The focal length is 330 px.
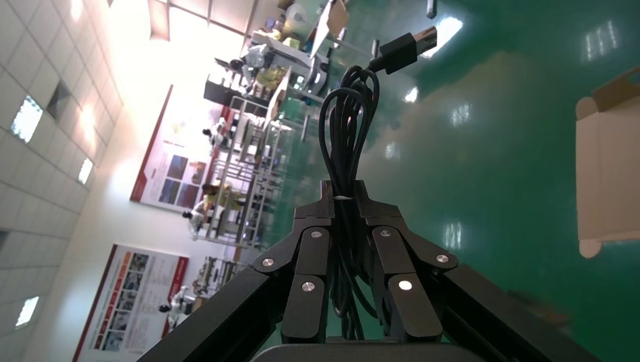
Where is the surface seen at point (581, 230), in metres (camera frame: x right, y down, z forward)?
(0.470, 0.082, 0.587)

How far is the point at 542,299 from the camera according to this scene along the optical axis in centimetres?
63.6

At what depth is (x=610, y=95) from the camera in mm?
545

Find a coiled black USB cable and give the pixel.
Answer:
(347,113)

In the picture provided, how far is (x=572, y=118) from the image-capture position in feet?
2.199

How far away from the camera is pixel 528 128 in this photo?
0.766 metres

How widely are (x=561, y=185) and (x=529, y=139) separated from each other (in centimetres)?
14.6

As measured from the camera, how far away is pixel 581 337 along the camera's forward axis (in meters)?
0.555

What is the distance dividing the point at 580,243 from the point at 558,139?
228 mm

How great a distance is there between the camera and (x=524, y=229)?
2.312ft

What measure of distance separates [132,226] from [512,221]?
7.259 meters

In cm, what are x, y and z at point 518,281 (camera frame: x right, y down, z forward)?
(42.0, 20.5, 69.1)

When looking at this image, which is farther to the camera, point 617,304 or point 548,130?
point 548,130

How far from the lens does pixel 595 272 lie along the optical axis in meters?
0.558

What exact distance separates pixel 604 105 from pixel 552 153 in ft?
0.474

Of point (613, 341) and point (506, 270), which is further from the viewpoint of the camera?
point (506, 270)

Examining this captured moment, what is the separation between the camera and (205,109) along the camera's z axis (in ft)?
21.912

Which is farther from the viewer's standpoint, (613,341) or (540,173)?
(540,173)
